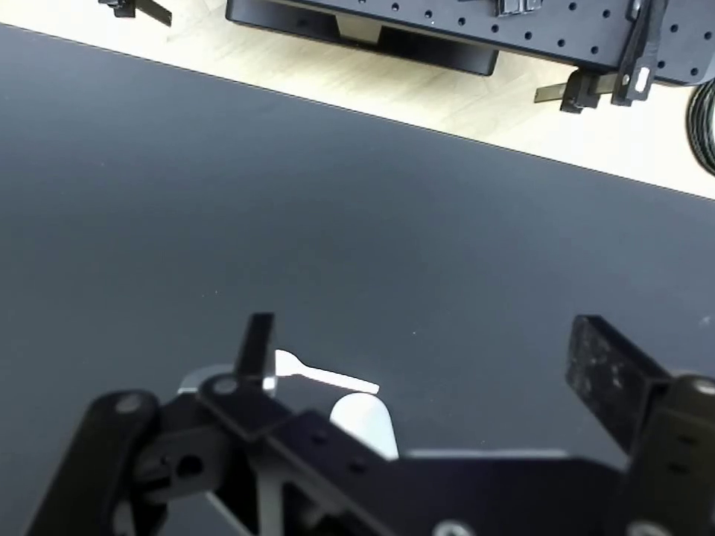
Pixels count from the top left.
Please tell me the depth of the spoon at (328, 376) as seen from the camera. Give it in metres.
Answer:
roughly 0.627m
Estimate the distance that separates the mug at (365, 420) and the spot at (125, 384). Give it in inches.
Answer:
roughly 11.6in
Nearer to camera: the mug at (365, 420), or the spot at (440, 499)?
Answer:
the spot at (440, 499)
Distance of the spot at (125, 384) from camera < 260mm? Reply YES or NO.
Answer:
NO
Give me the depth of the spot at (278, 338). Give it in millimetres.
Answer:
roughly 617mm
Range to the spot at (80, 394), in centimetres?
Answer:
roughly 64.8cm
